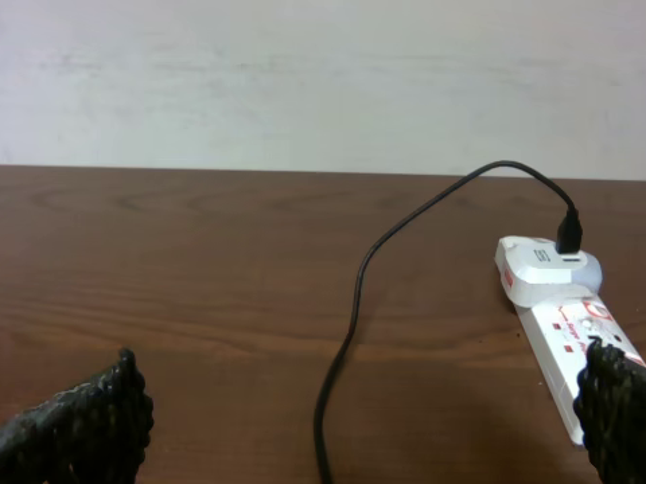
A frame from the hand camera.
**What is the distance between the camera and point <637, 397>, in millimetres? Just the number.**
74

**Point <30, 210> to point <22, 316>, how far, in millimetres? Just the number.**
225

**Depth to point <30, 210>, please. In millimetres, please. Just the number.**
555

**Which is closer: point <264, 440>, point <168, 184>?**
point <264, 440>

